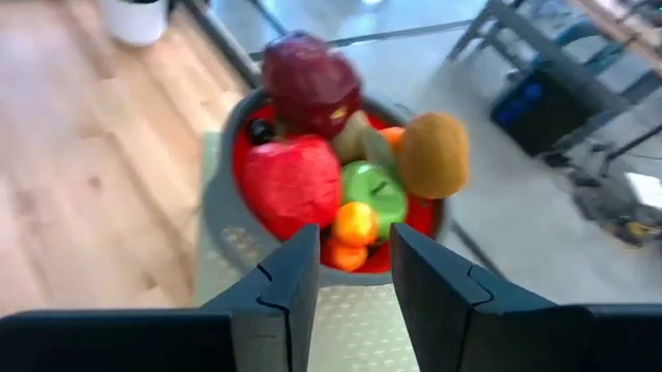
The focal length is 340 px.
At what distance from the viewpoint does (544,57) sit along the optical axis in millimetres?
2327

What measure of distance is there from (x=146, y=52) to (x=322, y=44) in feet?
1.44

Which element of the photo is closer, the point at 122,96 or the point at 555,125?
the point at 122,96

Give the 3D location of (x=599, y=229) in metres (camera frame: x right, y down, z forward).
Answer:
(1.802, 0.307, 2.231)

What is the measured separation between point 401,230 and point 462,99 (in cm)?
270.6

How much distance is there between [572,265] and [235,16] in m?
2.53

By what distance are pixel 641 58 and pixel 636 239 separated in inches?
45.66

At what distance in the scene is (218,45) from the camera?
2.047ft

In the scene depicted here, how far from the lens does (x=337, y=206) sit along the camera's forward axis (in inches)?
9.68

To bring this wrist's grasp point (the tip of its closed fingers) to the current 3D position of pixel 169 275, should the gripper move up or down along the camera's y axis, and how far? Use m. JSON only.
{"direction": "down", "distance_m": 0.085}

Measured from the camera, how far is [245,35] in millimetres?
2045

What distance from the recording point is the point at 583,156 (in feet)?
8.42

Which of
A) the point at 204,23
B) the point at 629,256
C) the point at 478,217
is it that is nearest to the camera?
the point at 204,23

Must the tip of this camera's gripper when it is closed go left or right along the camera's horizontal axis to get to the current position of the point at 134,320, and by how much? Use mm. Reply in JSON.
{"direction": "left", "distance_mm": 31}

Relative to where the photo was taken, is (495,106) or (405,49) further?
(405,49)

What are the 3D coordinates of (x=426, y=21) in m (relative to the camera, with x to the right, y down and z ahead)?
(0.889, -1.497, 3.080)

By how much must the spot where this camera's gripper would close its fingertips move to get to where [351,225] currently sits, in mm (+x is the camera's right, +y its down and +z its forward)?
(5, 12, 136)

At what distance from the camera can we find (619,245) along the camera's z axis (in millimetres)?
2202

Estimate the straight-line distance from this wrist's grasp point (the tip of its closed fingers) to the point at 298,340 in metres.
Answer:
0.04

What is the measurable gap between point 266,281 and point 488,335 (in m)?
0.04

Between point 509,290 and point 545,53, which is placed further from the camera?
point 545,53

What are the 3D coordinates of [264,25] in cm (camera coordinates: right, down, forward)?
(-42.3, -102.7, 217.1)

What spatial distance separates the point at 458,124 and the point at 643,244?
2.92m

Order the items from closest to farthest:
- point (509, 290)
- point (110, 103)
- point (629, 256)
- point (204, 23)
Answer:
point (509, 290)
point (110, 103)
point (204, 23)
point (629, 256)

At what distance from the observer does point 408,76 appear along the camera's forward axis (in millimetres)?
2448

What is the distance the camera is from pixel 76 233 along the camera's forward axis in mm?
371

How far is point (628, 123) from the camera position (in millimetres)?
2932
